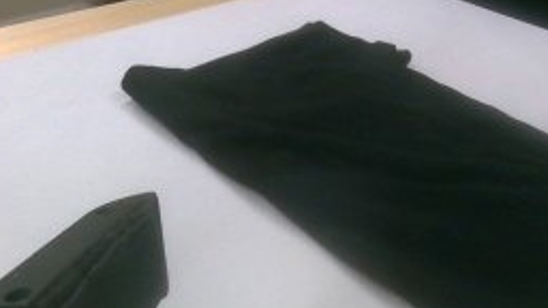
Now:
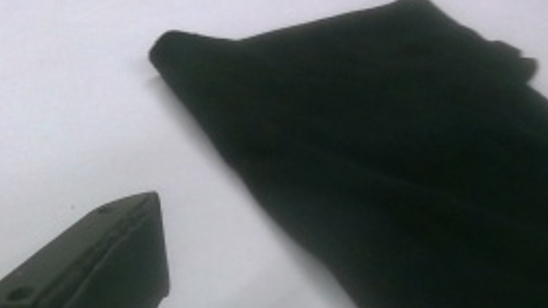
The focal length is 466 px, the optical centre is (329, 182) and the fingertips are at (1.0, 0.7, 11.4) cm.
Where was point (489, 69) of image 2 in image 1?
[376, 61]
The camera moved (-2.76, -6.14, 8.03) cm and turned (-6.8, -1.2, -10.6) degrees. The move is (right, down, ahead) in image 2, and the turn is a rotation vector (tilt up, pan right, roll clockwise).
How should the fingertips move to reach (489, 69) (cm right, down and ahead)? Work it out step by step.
Match in image 1: (376, 61)
Lens distortion: small
Without the rotation = (376, 61) rotated by (6.8, 1.2, 10.6) degrees = (415, 12)
Disparity in x = 415 - 489 = -74 px
Pixels from centre = 415 - 329 = 86 px
Depth = (focal length * move right - pixels from centre * move ahead) / disparity = (466 * (-2.76) - 86 * 8.03) / (-74) = (-1286.16 - 690.58) / (-74) = -1976.74 / (-74) = 26.7 cm
Right of the camera = (x - centre x) * depth / focal length = (489 - 329) * 26.7 / 466 = 9.2 cm
Down from the camera = (y - centre y) * depth / focal length = (69 - 182) * 26.7 / 466 = -6.5 cm
Offset = (right, down, depth) - fingertips = (9.2, -6.5, 26.7) - (1.0, 0.7, 11.4) = (8.2, -7.2, 15.3) cm
If I closed now, would that point be between the fingertips? no
